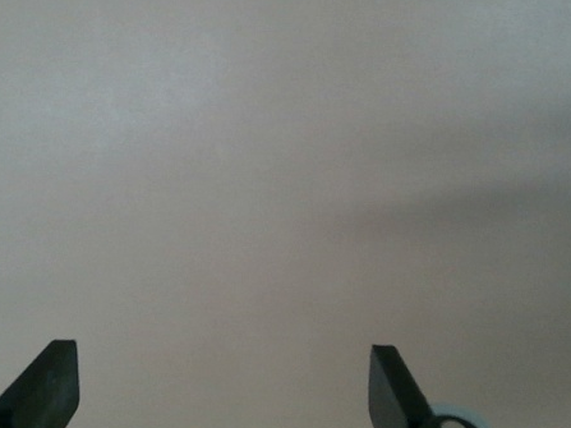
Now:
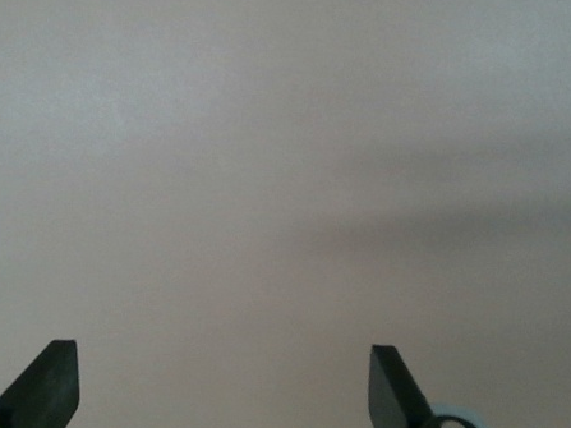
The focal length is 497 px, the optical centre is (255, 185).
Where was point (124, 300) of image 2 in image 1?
[133, 295]
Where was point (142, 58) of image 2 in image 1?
[132, 50]
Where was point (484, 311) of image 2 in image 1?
[499, 284]
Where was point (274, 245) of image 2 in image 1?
[278, 231]
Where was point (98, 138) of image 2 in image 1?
[95, 134]
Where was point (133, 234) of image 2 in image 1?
[136, 228]
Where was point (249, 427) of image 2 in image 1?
[267, 415]
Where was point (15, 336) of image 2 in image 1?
[29, 337]
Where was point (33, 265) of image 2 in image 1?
[41, 265]
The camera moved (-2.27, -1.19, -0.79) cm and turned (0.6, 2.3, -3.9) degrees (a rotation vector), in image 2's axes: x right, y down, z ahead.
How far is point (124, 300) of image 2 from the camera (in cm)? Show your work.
Match in image 1: (133, 295)
Lens distortion: small
Without the rotation = (133, 295) rotated by (-0.6, -2.3, 3.9) degrees = (104, 292)
Shift in x = 104 - 124 = -20 px
Pixels from centre = 104 - 255 = -151 px
Depth = (focal length · move right - pixels from centre · move ahead) / shift = (497 · (-2.27) - (-151) · (-0.79)) / (-20) = (-1128.19 - 119.29) / (-20) = -1247.48 / (-20) = 62.4 cm
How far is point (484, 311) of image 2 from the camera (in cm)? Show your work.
Match in image 1: (499, 284)
Lens distortion: small
Without the rotation = (499, 284) rotated by (-0.6, -2.3, 3.9) degrees = (468, 303)
Shift in x = 468 - 484 = -16 px
Pixels from centre = 468 - 255 = 213 px
Depth = (focal length · move right - pixels from centre · move ahead) / shift = (497 · (-2.27) - 213 · (-0.79)) / (-16) = (-1128.19 - (-168.27)) / (-16) = -959.92 / (-16) = 60.0 cm
